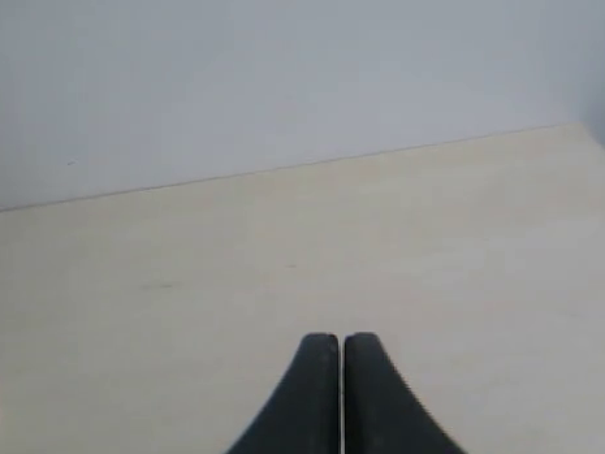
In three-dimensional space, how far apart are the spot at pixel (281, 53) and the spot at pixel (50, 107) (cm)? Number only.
21
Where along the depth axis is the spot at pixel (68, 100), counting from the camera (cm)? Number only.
59
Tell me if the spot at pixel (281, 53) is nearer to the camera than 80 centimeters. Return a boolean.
true
